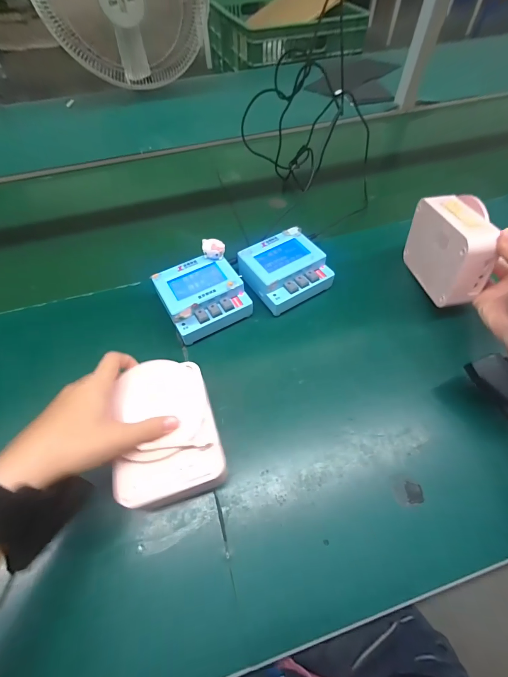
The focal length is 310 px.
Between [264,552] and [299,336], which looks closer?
[264,552]

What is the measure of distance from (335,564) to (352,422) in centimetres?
13.3

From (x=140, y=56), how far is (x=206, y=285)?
913 millimetres

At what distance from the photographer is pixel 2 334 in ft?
1.39

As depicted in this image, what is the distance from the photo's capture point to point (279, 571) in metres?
0.27

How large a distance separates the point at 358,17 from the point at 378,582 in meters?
1.64

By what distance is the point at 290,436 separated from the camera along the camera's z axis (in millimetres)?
336

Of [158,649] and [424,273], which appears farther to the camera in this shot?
[424,273]

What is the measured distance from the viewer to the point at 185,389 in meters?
0.32

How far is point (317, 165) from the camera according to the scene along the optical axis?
56.1 centimetres

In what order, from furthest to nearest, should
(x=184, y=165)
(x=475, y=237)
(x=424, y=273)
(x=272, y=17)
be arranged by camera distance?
(x=272, y=17) → (x=184, y=165) → (x=424, y=273) → (x=475, y=237)

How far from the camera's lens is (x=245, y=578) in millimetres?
271

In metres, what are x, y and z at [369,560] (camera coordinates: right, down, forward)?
(0.105, 0.202, 0.278)

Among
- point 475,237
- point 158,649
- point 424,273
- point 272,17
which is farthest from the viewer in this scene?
point 272,17

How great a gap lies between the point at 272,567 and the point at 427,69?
123.1 centimetres

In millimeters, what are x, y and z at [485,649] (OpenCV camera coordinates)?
(282, 379, 374)

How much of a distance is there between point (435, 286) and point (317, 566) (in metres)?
0.35

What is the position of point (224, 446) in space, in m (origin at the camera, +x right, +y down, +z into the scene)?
(-0.032, 0.117, 0.333)

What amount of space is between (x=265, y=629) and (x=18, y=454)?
0.24 m

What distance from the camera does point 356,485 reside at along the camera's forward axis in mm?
308

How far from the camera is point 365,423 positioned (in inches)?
13.47

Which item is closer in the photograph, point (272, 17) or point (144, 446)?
point (144, 446)

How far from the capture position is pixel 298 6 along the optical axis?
48.20 inches
